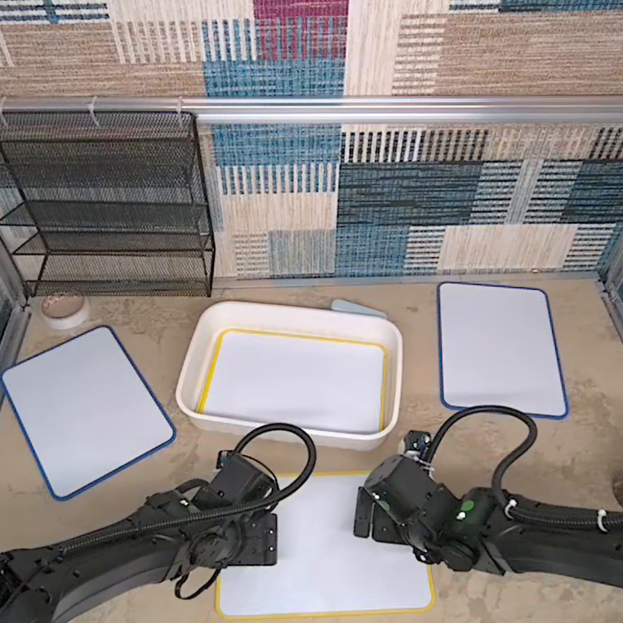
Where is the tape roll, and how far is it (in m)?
(64, 310), 1.186 m
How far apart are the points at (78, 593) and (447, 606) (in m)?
0.546
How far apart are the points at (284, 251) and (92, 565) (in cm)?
81.0
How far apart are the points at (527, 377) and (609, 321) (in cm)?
23.5
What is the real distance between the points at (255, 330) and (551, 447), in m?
0.536
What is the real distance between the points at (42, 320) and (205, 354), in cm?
32.6
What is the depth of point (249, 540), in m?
0.800
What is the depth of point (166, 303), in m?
1.207
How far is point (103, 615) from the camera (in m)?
0.837
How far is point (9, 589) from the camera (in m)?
0.477
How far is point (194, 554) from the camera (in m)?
0.630
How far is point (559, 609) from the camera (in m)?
0.840
